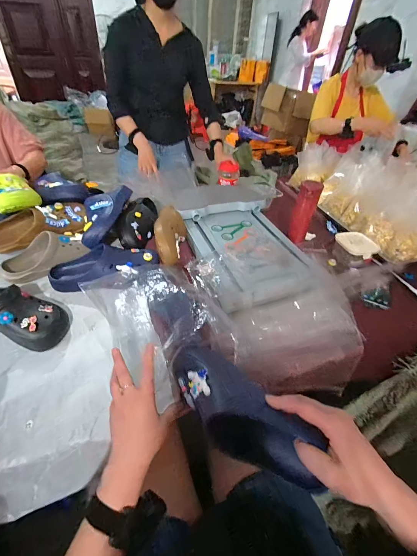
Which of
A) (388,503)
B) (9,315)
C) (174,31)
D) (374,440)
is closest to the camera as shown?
(388,503)

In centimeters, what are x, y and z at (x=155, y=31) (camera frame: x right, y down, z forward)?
(-21.2, -99.5, 100.4)

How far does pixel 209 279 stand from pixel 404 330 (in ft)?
2.032

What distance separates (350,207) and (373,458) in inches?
36.18

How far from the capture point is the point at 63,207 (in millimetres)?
802

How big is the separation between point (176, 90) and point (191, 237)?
32.51 inches

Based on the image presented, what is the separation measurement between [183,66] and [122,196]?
2.575 ft

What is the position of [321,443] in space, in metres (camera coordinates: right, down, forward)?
(0.131, 0.190, 0.320)

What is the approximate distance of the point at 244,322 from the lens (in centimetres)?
64.6

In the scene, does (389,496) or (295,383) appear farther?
(295,383)

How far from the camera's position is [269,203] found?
43.87 inches

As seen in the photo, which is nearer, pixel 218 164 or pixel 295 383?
pixel 295 383

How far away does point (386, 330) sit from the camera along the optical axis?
2.789 feet

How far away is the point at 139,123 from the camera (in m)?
1.179

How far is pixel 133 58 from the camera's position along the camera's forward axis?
104.5 centimetres

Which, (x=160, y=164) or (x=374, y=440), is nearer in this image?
(x=374, y=440)

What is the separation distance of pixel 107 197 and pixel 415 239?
964 mm

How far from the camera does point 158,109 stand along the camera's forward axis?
1161 mm

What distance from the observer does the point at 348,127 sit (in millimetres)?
1329

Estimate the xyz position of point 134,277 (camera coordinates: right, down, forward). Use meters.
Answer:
(-0.204, -0.002, 0.717)

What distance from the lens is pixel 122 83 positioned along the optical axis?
1.085 m

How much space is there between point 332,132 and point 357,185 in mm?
572

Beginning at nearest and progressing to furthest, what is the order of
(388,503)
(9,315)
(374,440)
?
(388,503), (9,315), (374,440)
